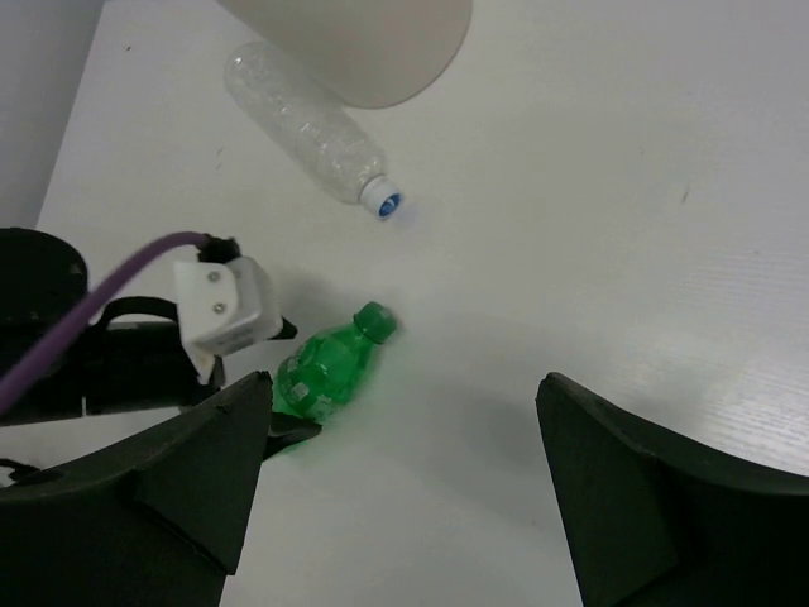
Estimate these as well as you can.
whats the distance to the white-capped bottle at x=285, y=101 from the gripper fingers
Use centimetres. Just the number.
39.9

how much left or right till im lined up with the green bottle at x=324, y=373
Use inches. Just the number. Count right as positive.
-2.6

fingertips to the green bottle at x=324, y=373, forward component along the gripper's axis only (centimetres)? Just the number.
13.5

